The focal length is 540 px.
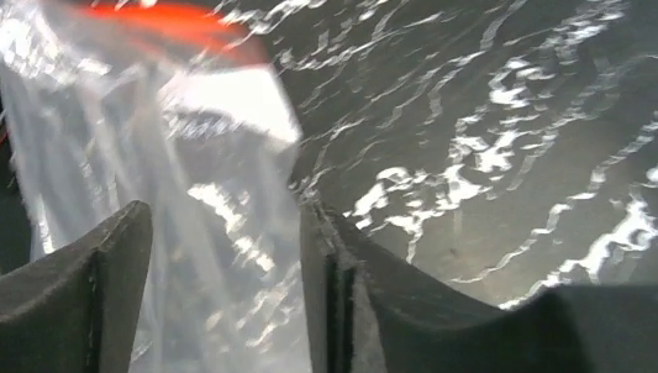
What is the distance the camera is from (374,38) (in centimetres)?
46.9

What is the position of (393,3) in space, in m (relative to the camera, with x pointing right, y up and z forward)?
(0.056, 0.162, 0.475)

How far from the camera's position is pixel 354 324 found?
0.083 meters

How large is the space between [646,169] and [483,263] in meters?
0.134

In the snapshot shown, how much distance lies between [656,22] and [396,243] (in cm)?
26.3

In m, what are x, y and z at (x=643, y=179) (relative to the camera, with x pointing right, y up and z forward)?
(0.223, 0.006, 0.417)

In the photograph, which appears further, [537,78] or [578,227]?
[537,78]

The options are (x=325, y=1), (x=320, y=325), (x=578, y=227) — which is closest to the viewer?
(x=320, y=325)

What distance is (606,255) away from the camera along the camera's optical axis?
0.409 m

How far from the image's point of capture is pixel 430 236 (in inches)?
16.79

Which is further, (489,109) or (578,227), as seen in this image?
(489,109)

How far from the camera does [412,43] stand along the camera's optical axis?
0.463 metres

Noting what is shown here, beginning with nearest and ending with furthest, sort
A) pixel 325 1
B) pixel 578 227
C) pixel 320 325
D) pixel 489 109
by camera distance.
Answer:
pixel 320 325 < pixel 578 227 < pixel 489 109 < pixel 325 1

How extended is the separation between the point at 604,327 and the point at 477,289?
39.4 centimetres

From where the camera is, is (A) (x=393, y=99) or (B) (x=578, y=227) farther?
(A) (x=393, y=99)

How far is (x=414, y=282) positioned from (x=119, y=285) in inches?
2.32

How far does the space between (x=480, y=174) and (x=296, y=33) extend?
0.200 metres

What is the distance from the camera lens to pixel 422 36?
0.464m

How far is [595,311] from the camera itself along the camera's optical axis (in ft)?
0.120

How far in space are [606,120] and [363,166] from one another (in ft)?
0.601

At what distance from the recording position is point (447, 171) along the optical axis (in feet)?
1.430

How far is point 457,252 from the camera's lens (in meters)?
0.421

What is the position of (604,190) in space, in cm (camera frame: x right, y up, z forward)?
(19.7, -0.2, 41.8)
